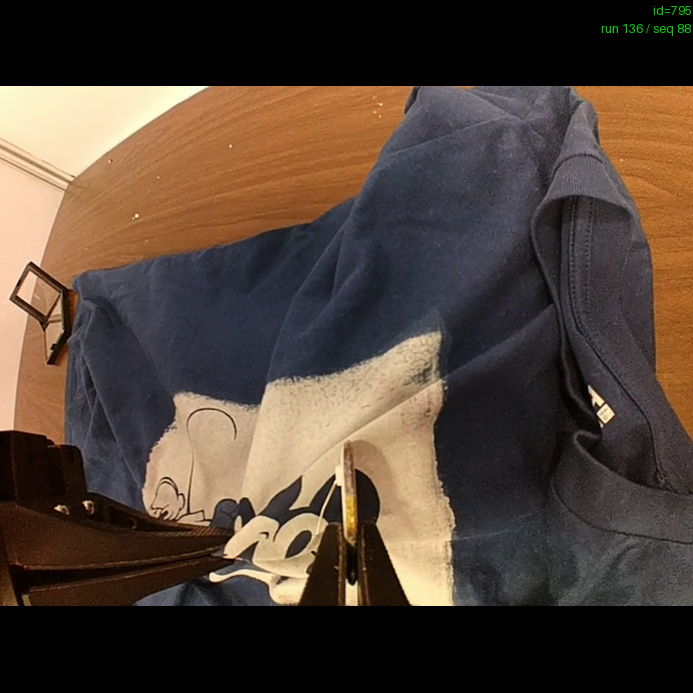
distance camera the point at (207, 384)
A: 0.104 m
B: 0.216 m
B
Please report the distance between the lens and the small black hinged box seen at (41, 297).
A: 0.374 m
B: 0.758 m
A
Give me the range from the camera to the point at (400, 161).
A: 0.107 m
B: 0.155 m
B
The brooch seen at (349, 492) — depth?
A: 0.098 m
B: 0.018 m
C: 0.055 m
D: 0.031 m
A
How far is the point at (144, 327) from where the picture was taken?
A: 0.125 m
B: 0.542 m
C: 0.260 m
C
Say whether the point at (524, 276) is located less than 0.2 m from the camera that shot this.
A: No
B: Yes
B
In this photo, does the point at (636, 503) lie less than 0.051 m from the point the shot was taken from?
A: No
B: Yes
A
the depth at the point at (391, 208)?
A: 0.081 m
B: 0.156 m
B
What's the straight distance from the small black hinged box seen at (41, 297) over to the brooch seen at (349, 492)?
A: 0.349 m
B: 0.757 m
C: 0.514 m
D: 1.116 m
C
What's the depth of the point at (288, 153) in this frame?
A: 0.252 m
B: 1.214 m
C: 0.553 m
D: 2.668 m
A
